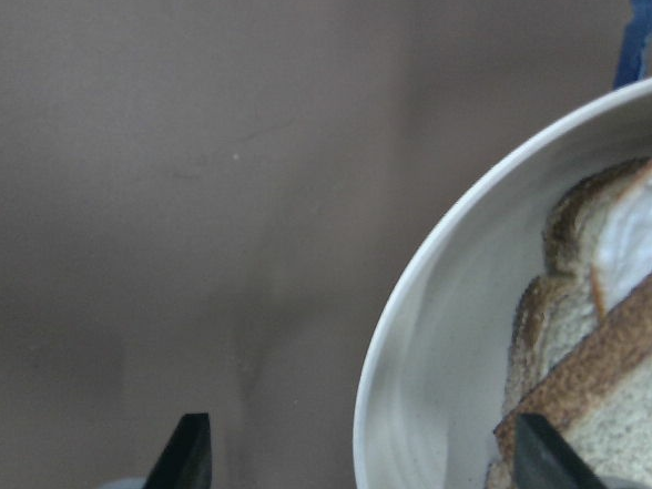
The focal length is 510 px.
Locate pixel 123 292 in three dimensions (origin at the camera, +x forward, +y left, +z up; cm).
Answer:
(15.1, 6.0, -1.4)

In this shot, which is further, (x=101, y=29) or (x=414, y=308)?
(x=414, y=308)

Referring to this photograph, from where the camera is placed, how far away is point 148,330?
6.11 inches

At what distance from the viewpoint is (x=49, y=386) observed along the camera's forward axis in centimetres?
15.6

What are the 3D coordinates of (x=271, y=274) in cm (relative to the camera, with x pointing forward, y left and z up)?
(15.5, 1.7, -0.9)

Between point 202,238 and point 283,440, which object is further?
point 283,440

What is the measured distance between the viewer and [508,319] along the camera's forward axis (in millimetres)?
167

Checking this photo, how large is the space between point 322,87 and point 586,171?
8.1cm

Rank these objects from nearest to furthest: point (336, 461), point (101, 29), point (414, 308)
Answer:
point (101, 29), point (414, 308), point (336, 461)

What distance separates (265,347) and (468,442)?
0.251 feet

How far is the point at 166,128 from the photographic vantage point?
0.456ft

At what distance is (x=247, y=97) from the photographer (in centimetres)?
13.9

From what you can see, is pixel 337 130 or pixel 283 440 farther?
pixel 283 440

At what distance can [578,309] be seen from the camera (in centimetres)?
14.9

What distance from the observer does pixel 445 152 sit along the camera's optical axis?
15.1cm

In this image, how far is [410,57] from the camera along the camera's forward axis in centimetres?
14.2

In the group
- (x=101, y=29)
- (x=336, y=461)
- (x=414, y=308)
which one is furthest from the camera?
(x=336, y=461)

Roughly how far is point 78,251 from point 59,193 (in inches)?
0.67

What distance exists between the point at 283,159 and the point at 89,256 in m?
0.06

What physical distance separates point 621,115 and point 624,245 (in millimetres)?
35

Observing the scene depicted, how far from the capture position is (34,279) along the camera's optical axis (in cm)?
14.6

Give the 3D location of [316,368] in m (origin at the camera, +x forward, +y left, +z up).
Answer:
(0.166, 0.003, -0.040)

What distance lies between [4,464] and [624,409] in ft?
0.61
